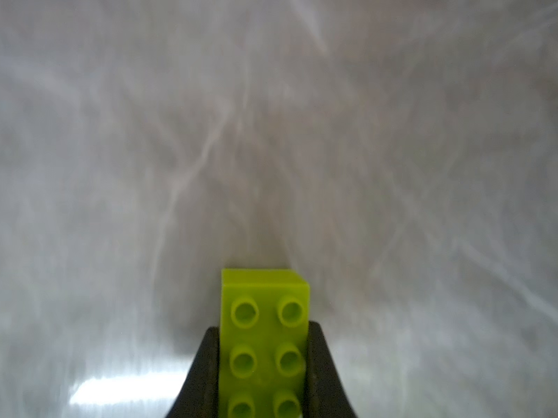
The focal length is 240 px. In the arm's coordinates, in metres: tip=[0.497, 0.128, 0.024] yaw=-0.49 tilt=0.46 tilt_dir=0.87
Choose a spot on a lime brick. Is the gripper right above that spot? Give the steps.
Lime brick: pixel (264, 318)
Spot straight below the gripper: (245, 342)
Gap right in the picture ≈ 0.005 m
Gap up in the picture ≈ 0.016 m
Picture right, in the arm's axes = (cos(yaw), sin(yaw)) = (cos(-0.49), sin(-0.49)) = (0.882, -0.471)
Picture up, in the arm's axes = (-sin(yaw), cos(yaw)) = (0.471, 0.882)
Move = gap right · picture right + gap up · picture up = 0.005 · (0.882, -0.471) + 0.016 · (0.471, 0.882) = (0.012, 0.012) m
Goal = tip + move = (0.497, 0.128) + (0.012, 0.012) = (0.509, 0.140) m
Length of the move = √(0.012² + 0.012²) = 0.017 m
Lined up (within 0.02 m)? 0.017 < 0.02, so yes
